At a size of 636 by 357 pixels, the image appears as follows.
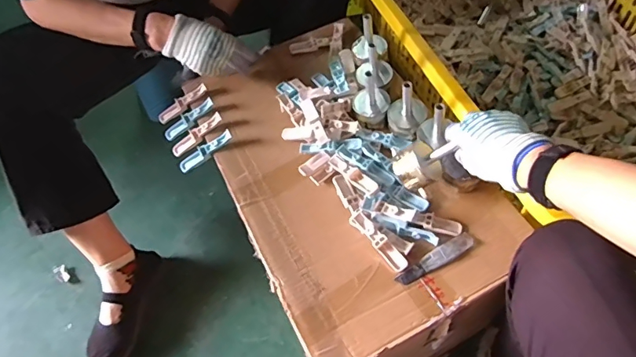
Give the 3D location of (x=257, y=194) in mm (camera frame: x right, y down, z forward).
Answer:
(-90, 24, 711)

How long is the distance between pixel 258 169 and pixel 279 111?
4.50 inches

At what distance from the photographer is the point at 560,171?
0.439 meters

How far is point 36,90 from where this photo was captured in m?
0.820

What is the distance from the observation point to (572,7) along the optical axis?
103.5 centimetres

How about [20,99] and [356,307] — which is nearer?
[356,307]

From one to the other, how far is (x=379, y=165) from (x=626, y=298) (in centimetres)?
35.3

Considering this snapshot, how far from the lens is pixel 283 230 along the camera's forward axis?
2.217ft

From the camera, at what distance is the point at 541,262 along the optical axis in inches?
20.80

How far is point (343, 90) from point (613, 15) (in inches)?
27.28

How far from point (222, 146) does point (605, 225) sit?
0.550 meters

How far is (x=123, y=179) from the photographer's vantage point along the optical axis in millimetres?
1082

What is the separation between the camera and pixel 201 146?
29.98 inches

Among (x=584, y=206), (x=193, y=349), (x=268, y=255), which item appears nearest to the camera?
(x=584, y=206)

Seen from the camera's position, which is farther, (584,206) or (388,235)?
(388,235)

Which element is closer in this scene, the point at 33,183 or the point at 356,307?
the point at 356,307

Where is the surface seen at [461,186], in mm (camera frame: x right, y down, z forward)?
(204, 11, 653)

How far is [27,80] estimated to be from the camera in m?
0.810

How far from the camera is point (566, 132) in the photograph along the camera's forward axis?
36.21 inches

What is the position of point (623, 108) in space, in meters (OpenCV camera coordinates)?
(0.649, -0.148, 0.962)

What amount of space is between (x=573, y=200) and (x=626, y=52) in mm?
769

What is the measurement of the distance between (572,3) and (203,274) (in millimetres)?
1011

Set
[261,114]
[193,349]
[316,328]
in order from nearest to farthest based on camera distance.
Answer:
1. [316,328]
2. [261,114]
3. [193,349]
